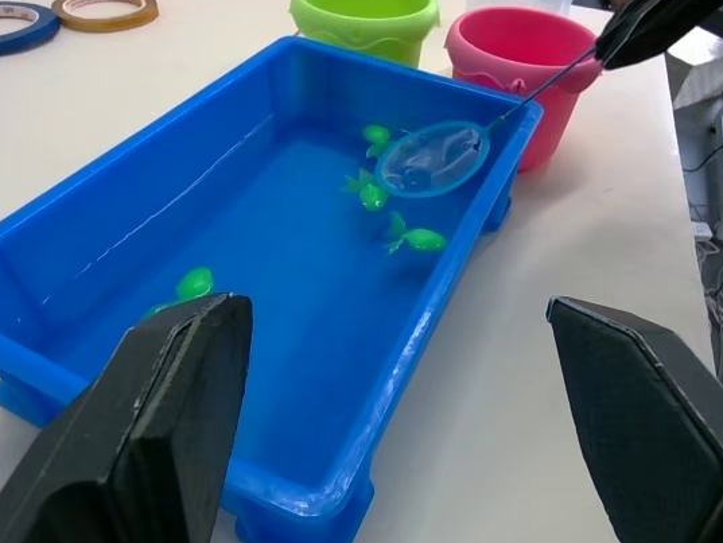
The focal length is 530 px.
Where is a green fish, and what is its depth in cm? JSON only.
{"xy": [422, 239], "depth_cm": 30.3}
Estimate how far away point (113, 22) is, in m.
0.510
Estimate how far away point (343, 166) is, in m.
0.358
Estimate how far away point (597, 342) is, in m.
0.081
